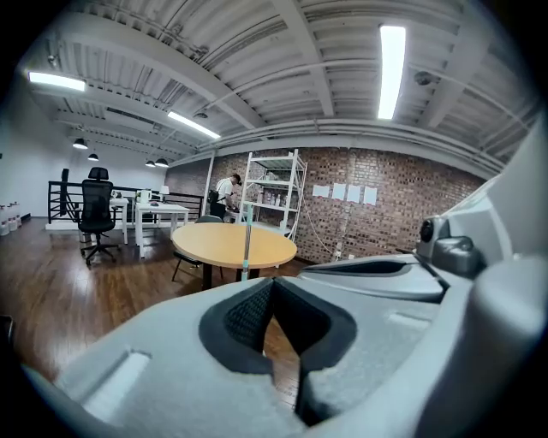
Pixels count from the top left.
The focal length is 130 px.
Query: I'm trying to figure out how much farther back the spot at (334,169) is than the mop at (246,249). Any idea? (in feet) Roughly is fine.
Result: 6
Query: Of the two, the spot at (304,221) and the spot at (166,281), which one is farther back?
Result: spot at (304,221)
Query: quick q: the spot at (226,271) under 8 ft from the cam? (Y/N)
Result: Y
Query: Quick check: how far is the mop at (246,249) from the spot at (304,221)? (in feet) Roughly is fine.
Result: 7
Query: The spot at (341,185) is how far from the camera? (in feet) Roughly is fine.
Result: 7
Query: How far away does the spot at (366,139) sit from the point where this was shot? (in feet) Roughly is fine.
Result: 6
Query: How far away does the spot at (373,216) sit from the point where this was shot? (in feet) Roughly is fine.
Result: 6
